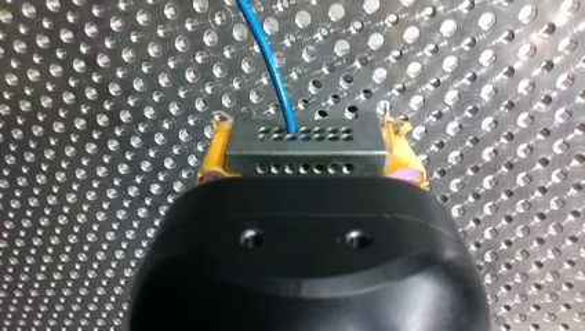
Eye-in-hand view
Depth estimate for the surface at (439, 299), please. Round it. Approximately 3 in.
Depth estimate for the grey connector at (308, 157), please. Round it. Approximately 5 in.
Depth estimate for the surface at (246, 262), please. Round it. Approximately 3 in.
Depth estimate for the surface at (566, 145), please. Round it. Approximately 10 in.
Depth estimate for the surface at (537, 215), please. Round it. Approximately 11 in.
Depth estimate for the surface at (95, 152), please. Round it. Approximately 13 in.
